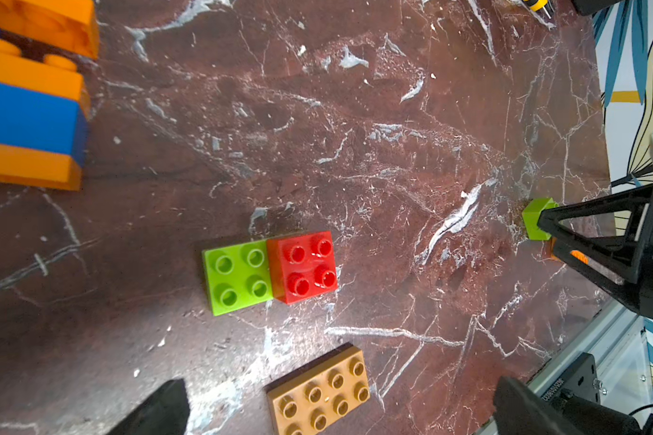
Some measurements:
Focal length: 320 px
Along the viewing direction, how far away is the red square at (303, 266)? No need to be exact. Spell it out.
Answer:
Seventeen centimetres.
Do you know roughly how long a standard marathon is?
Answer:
About 42 kilometres.
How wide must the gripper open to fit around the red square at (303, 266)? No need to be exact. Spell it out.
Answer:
Four centimetres.
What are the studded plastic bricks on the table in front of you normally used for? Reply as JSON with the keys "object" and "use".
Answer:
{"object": "toy building bricks", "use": "snapping together to build things in play"}
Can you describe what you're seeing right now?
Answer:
I see colourful toy building bricks on a dark reddish-brown marbled surface with white veins, with a black gripper at the right near a small green block and dark gripper tips at the bottom edge.
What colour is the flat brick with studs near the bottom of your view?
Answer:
The flat brick is tan, a light orange-brown.
